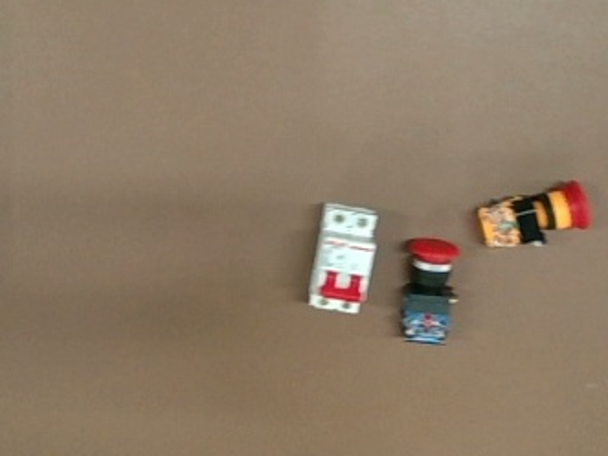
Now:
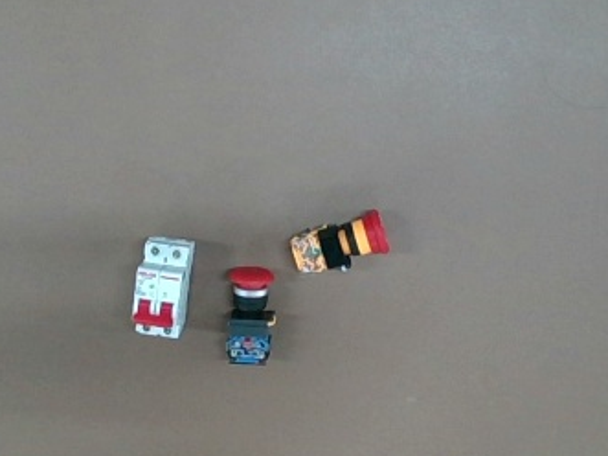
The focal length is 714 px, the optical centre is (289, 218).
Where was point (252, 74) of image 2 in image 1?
[446, 28]
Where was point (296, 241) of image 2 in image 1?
[487, 212]
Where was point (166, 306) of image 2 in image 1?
[354, 278]
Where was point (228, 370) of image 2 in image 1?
[402, 348]
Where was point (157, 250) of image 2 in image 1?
[340, 218]
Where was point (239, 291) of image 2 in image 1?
[421, 264]
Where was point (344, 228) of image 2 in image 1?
[540, 200]
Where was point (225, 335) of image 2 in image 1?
[398, 311]
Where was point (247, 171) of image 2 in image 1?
[432, 135]
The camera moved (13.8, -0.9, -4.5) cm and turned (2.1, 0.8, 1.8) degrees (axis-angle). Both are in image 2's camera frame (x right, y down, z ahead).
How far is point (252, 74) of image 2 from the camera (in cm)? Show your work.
Match in image 1: (446, 28)
Lens distortion: small
Corrected for the turn = (446, 28) rotated by (-2.1, -0.8, -1.8) degrees = (429, 52)
Shift in x = 429 - 252 = 177 px
Pixels from centre = 429 - 289 = 140 px
Depth = (focal length * move right - pixels from centre * move ahead) / shift = (714 * 13.8 - 140 * (-4.5)) / 177 = (9853.2 - (-630)) / 177 = 10483.2 / 177 = 59.2 cm
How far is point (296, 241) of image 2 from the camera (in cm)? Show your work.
Match in image 1: (487, 212)
Lens distortion: small
Corrected for the turn = (487, 212) rotated by (-2.1, -0.8, -1.8) degrees = (476, 232)
Shift in x = 476 - 296 = 180 px
Pixels from centre = 476 - 289 = 187 px
Depth = (focal length * move right - pixels from centre * move ahead) / shift = (714 * 13.8 - 187 * (-4.5)) / 180 = (9853.2 - (-841.5)) / 180 = 10694.7 / 180 = 59.4 cm
